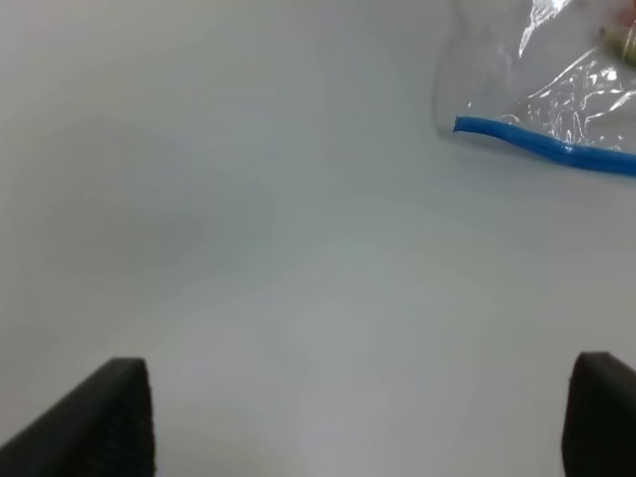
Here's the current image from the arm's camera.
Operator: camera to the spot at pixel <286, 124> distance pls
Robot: ~52.0 cm
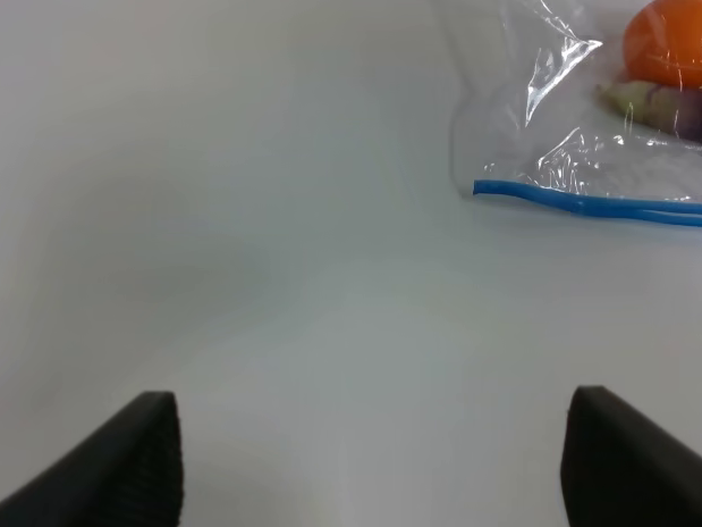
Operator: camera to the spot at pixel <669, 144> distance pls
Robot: ~55.9 cm
